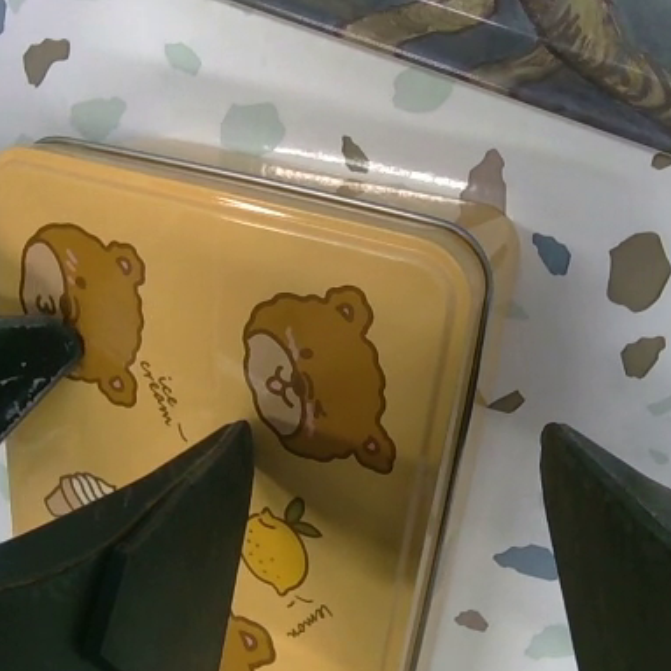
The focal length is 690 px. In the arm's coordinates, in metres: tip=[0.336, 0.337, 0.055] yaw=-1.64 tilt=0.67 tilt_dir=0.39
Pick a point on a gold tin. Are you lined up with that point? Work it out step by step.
Gold tin: pixel (232, 293)
Spot straight below the gripper: (396, 440)
Offset right in the picture ≈ -0.031 m
Offset up in the picture ≈ 0.032 m
Picture right, in the arm's axes = (cos(yaw), sin(yaw)) = (cos(-1.64), sin(-1.64)) = (-0.069, -0.998)
Picture up, in the arm's axes = (-sin(yaw), cos(yaw)) = (0.998, -0.069)
Move = offset right × picture right + offset up × picture up = -0.031 × (-0.069, -0.998) + 0.032 × (0.998, -0.069) = (0.034, 0.029) m
Goal = tip + move = (0.336, 0.337) + (0.034, 0.029) = (0.370, 0.366) m
Length of the move = √(0.034² + 0.029²) = 0.045 m
Lined up (within 0.02 m)? 0.045 ≥ 0.02, so no
